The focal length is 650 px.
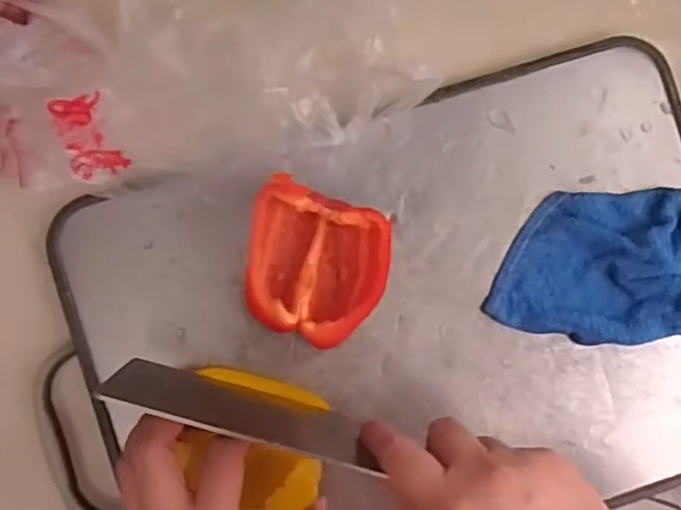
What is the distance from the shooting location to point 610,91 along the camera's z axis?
0.44m

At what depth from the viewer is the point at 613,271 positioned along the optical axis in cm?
42.7

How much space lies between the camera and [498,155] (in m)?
0.43

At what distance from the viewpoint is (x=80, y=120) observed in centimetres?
37.4

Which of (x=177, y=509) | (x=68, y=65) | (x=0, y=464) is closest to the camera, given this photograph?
(x=177, y=509)

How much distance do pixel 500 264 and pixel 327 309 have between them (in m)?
0.12

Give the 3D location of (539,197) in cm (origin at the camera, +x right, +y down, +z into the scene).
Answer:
(12.9, -3.7, 42.9)

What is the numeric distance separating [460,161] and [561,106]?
0.255 feet

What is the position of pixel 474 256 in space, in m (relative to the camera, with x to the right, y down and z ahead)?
(0.087, 0.001, 0.427)

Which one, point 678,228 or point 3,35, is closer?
point 3,35

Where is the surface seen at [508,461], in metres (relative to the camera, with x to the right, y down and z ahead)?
(0.077, 0.096, 0.303)

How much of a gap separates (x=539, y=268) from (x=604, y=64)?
0.14m

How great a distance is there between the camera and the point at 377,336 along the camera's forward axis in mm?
421

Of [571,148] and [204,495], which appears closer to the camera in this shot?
[204,495]

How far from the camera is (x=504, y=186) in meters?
0.43

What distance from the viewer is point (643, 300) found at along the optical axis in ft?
1.40

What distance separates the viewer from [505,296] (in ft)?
1.39

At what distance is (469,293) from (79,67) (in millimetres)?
281

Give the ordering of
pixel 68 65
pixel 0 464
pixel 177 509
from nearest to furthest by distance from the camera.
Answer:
pixel 177 509
pixel 68 65
pixel 0 464

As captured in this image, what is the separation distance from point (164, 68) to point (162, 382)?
0.618 feet

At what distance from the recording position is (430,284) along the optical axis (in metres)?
0.43

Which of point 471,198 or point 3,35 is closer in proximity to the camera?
point 3,35

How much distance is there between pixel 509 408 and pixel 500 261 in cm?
9.6
